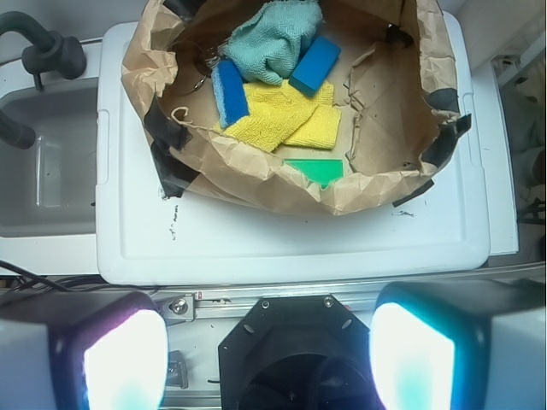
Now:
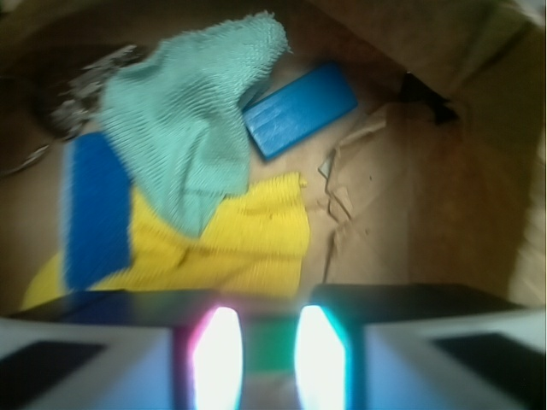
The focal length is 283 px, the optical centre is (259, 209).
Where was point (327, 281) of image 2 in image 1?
[354, 143]
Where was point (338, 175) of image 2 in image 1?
[354, 85]
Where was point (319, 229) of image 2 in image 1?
[347, 115]
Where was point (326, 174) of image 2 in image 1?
[347, 86]
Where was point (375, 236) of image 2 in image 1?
[381, 118]
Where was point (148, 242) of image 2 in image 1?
[257, 112]
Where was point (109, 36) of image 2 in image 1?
[232, 26]
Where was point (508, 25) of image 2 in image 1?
out of view
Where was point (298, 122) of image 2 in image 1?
[328, 56]
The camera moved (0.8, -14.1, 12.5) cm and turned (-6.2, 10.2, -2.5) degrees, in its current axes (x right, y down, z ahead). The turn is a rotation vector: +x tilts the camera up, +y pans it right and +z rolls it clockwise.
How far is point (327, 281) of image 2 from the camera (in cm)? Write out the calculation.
Match in image 1: (354, 143)
Lens distortion: small
Corrected for the turn = (354, 143) rotated by (6.2, -10.2, 2.5) degrees = (306, 116)
Parallax in y = 116 - 281 = -165 px
Pixels from centre = 116 - 209 = -93 px
Depth = (focal length × move down - pixels from centre × move ahead) / parallax = (283 × (-14.1) - (-93) × 12.5) / (-165) = (-3990.3 - (-1162.5)) / (-165) = -2827.8 / (-165) = 17.1 cm
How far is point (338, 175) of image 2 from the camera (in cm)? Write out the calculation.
Match in image 1: (354, 85)
Lens distortion: small
Corrected for the turn = (354, 85) rotated by (6.2, -10.2, 2.5) degrees = (310, 57)
Parallax in y = 57 - 175 = -118 px
Pixels from centre = 57 - 209 = -152 px
Depth = (focal length × move down - pixels from centre × move ahead) / parallax = (283 × (-14.1) - (-152) × 12.5) / (-118) = (-3990.3 - (-1900)) / (-118) = -2090.3 / (-118) = 17.7 cm
